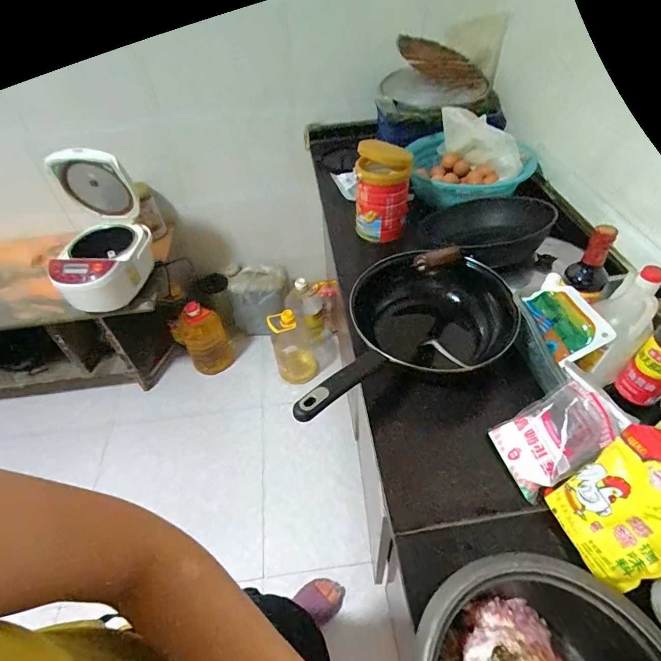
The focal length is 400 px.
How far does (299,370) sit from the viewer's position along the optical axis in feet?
5.37

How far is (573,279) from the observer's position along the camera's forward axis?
0.66 metres

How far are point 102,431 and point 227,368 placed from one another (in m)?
0.56

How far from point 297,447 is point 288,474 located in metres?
0.10

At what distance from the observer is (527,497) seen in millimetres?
586

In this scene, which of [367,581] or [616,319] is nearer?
[616,319]

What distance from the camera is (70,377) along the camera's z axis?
1.67 meters

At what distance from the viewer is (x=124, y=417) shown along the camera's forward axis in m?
1.68

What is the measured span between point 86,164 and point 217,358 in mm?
839

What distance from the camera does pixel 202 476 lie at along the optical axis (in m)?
1.52

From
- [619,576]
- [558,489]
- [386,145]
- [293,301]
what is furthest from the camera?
[293,301]

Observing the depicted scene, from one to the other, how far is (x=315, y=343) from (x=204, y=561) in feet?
4.89

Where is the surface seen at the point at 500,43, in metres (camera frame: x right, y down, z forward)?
(0.502, -0.847, 1.186)

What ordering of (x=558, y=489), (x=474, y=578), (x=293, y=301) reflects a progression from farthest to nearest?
(x=293, y=301), (x=558, y=489), (x=474, y=578)

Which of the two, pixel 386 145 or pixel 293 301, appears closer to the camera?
pixel 386 145

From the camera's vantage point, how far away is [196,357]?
1.72m

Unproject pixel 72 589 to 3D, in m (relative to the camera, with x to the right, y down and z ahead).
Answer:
(-0.177, 0.178, 0.275)

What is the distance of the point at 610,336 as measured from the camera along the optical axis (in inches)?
23.54

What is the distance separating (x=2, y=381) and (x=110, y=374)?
1.453 feet

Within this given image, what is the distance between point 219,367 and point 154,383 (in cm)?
28.8

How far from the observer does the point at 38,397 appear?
1.72m

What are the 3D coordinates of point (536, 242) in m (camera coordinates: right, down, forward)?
(0.435, -0.186, 0.850)

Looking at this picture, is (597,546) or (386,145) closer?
(597,546)
